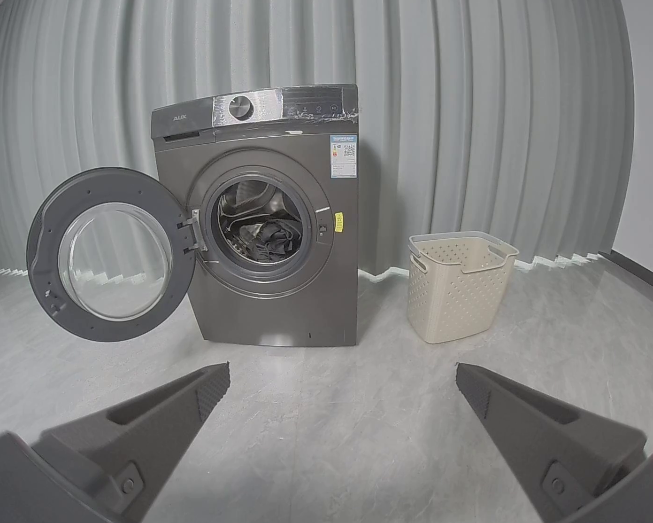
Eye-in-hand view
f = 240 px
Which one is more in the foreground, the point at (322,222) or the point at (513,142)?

The point at (322,222).

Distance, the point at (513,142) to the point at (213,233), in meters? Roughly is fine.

1.47 m.

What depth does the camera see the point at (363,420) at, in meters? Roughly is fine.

0.61 m.

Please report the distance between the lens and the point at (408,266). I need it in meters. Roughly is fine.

1.33 m.

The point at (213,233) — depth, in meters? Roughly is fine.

0.70 m.

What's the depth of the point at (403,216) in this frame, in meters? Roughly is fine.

1.22 m.

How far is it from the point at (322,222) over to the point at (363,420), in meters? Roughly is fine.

0.56 m.

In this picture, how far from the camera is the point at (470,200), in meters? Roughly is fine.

1.15 m.

